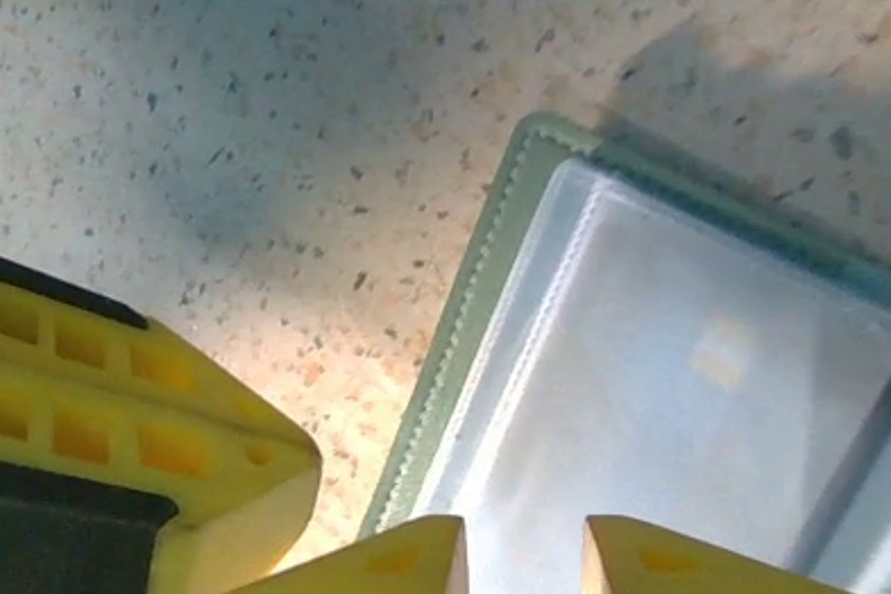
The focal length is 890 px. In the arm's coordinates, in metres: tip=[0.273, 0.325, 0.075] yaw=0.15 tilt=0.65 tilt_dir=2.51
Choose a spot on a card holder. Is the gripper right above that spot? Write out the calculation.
Card holder: at (758, 427)
Spot straight below the gripper: (687, 441)
Gap right in the image: about 0.012 m
Gap up in the image: about 0.003 m
Image right, in the arm's axes = (cos(yaw), sin(yaw)) = (cos(0.15), sin(0.15)) = (0.989, 0.149)
Image up, in the arm's axes = (-sin(yaw), cos(yaw)) = (-0.149, 0.989)
Move = gap right * image right + gap up * image up = 0.012 * (0.989, 0.149) + 0.003 * (-0.149, 0.989) = (0.011, 0.005) m
Target = tip + move = (0.273, 0.325) + (0.011, 0.005) = (0.284, 0.330) m
Distance to move = sqrt(0.011^2 + 0.005^2) = 0.012 m
Lined up (within 0.02 m)? 0.012 < 0.02, so yes
